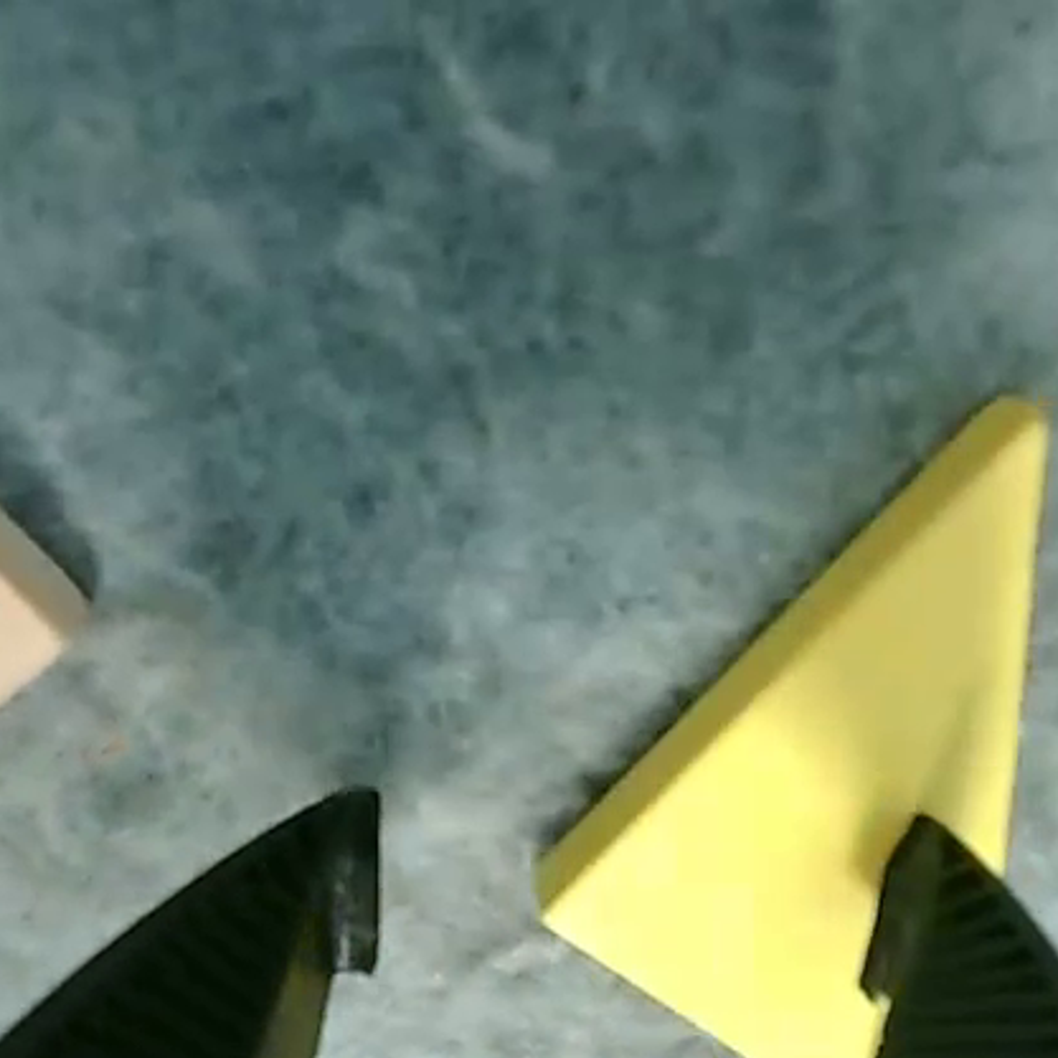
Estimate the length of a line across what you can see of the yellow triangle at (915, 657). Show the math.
Actual span ≈ 6.8 cm
Opposite edges: (682, 1013), (1044, 461)
Apparent span = √((1044 − 682)² + (1013 − 461)²) = 660 px
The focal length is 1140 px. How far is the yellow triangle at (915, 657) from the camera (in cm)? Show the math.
Depth = focal length × actual span ÷ apparent span = 1140 × 6.8 ÷ 660 = 11.7 cm
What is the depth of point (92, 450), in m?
0.11
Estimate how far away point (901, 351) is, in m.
0.11
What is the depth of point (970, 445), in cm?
10.7
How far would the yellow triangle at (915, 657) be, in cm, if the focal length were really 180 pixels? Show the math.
Depth = focal length × actual span ÷ apparent span = 180 × 6.8 ÷ 660 = 1.9 cm
